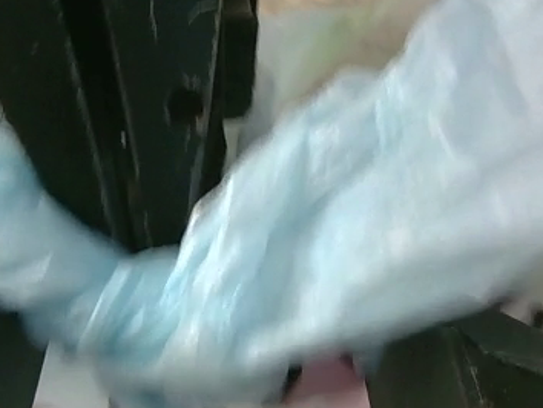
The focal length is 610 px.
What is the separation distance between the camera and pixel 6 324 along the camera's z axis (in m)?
0.111

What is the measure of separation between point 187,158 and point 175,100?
0.014 metres

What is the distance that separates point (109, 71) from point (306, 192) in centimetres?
4.3

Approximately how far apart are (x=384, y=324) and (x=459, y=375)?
0.056 ft

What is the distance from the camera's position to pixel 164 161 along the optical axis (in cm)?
12.1

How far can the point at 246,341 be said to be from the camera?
104mm

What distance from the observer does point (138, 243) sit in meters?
0.133

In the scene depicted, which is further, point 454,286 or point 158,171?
point 158,171

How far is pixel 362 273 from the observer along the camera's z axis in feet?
0.315

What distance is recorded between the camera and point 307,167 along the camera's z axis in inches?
4.07

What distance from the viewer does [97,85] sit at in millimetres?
111

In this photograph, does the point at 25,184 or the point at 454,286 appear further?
the point at 25,184

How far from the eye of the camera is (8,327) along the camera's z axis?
0.112 m

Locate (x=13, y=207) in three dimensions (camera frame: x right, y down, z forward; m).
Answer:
(-0.050, 0.001, 0.113)

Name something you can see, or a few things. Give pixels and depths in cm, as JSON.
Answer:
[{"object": "twisted blue ear", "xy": [183, 296], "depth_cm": 10.9}]

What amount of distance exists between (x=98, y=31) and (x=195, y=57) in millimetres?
18

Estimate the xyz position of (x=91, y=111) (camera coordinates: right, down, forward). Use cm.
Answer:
(-3.5, -1.8, 11.3)
